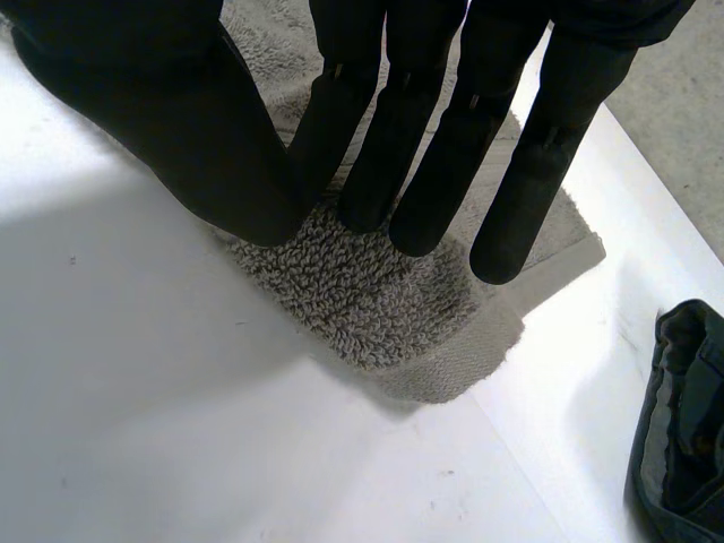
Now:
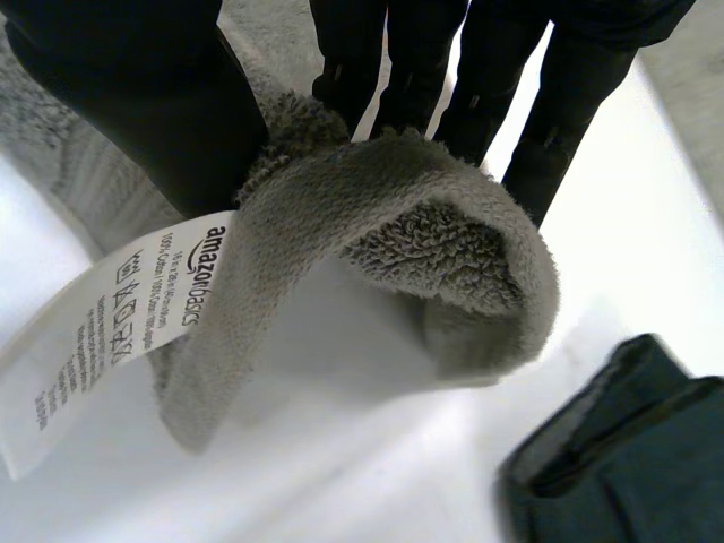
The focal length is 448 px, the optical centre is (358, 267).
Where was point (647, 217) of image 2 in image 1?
[624, 186]
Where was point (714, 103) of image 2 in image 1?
[638, 74]
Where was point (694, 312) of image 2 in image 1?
[687, 274]
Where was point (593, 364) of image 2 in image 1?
[648, 347]
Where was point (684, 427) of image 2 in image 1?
out of view
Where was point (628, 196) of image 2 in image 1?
[604, 166]
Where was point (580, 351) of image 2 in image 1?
[633, 335]
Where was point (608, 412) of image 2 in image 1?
[696, 398]
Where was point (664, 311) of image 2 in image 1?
[670, 277]
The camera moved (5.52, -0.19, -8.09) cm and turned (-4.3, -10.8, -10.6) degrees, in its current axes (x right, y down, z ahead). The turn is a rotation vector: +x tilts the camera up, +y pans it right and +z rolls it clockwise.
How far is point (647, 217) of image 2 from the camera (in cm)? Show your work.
Match in image 1: (624, 186)
Lens distortion: small
Corrected for the turn = (624, 186) rotated by (4.3, 10.8, 10.6) degrees = (775, 204)
Parallax in x = 775 - 647 = 128 px
Pixels from centre = 775 - 358 = 417 px
Depth = (focal length * move right - pixels from centre * move ahead) / parallax = (448 * 5.52 - 417 * (-8.09)) / 128 = (2472.96 - (-3373.53)) / 128 = 5846.49 / 128 = 45.7 cm
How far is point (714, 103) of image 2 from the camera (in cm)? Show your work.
Match in image 1: (638, 74)
Lens distortion: small
Corrected for the turn = (638, 74) rotated by (4.3, 10.8, 10.6) degrees = (830, 72)
Parallax in x = 830 - 714 = 116 px
Pixels from centre = 830 - 358 = 472 px
Depth = (focal length * move right - pixels from centre * move ahead) / parallax = (448 * 5.52 - 472 * (-8.09)) / 116 = (2472.96 - (-3818.48)) / 116 = 6291.44 / 116 = 54.2 cm
